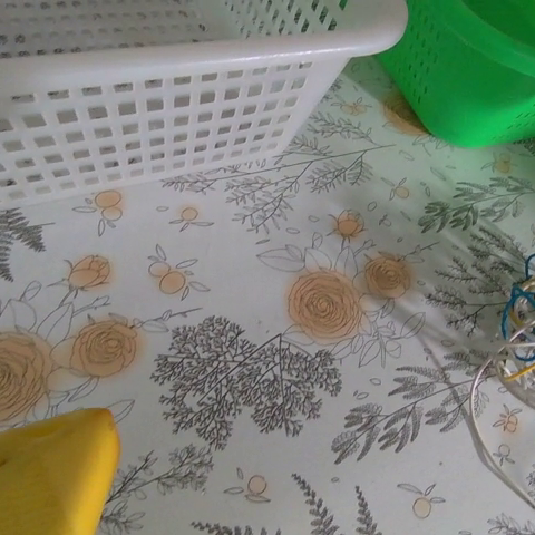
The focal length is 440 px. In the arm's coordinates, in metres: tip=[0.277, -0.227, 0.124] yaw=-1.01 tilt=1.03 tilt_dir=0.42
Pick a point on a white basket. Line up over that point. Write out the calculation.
White basket: at (129, 110)
Spot straight below the gripper: (271, 482)
Gap right in the image: about -0.072 m
Gap up in the image: about 0.122 m
Image right, in the arm's axes = (cos(yaw), sin(yaw)) = (cos(-1.01), sin(-1.01)) = (0.532, -0.847)
Image up, in the arm's axes = (-sin(yaw), cos(yaw)) = (0.847, 0.532)
Move = gap right * image right + gap up * image up = -0.072 * (0.532, -0.847) + 0.122 * (0.847, 0.532) = (0.065, 0.126) m
Target = tip + move = (0.277, -0.227) + (0.065, 0.126) = (0.342, -0.101) m
Distance to move = sqrt(0.065^2 + 0.126^2) = 0.142 m
Lined up already (within 0.02 m)? 0.142 >= 0.02, so no
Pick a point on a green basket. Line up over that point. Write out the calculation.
Green basket: at (490, 71)
Spot straight below the gripper: (271, 482)
Gap right in the image: about 0.099 m
Gap up in the image: about 0.197 m
Image right, in the arm's axes = (cos(yaw), sin(yaw)) = (cos(-1.01), sin(-1.01)) = (0.532, -0.847)
Image up, in the arm's axes = (-sin(yaw), cos(yaw)) = (0.847, 0.532)
Move = gap right * image right + gap up * image up = 0.099 * (0.532, -0.847) + 0.197 * (0.847, 0.532) = (0.220, 0.021) m
Target = tip + move = (0.277, -0.227) + (0.220, 0.021) = (0.497, -0.206) m
Distance to move = sqrt(0.220^2 + 0.021^2) = 0.221 m
Lined up already (within 0.02 m)? 0.221 >= 0.02, so no
